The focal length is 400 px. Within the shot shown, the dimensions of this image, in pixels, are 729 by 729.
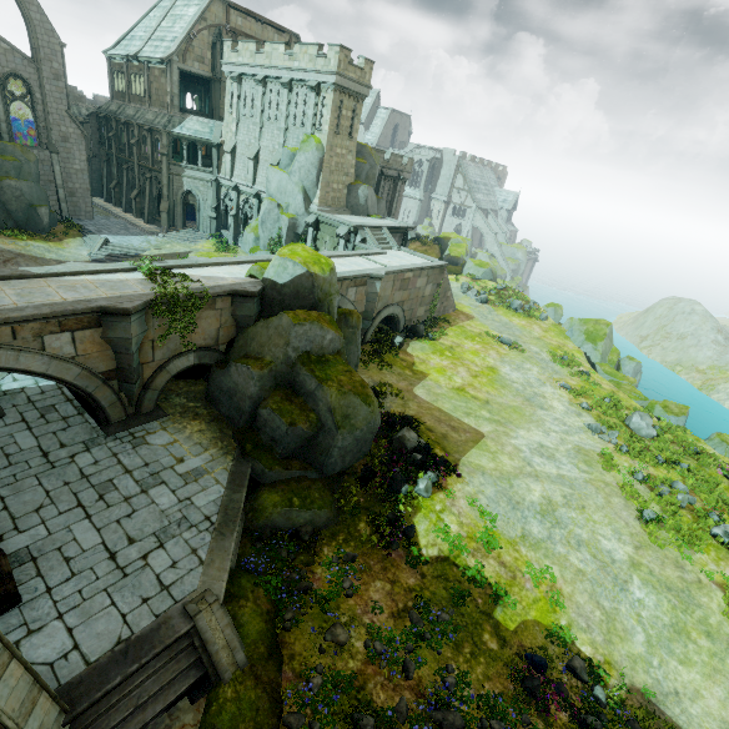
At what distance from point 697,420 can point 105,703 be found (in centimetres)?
6164

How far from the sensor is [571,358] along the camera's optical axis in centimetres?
3146

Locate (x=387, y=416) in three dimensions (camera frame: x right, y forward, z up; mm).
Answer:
(1090, 19313, -2521)

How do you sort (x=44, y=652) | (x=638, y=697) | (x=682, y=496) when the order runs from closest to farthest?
(x=44, y=652) < (x=638, y=697) < (x=682, y=496)

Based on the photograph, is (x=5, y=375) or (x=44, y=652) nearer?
(x=44, y=652)

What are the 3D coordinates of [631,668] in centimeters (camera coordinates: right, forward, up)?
(820, 1233, -938)

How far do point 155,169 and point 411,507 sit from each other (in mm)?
40988

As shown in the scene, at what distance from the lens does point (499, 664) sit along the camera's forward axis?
37.7ft

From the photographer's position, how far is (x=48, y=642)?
8.76m

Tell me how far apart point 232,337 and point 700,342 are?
67.5 metres

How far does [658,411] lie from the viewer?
2643 cm

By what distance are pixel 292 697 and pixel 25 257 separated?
34643mm

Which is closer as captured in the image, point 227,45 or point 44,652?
point 44,652

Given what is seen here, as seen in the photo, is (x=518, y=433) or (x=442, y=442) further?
(x=518, y=433)

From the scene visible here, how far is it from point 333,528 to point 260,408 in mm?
5277

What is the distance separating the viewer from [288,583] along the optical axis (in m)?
12.2

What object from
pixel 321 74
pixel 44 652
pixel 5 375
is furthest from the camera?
pixel 321 74

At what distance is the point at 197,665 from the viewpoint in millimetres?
9592

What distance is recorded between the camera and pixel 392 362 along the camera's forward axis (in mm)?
24819

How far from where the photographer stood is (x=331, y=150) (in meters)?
31.5

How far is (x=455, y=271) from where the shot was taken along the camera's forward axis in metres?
48.1

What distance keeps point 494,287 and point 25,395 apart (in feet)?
130

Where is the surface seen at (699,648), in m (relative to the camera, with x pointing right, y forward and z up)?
(10.74, 12.91, -9.13)
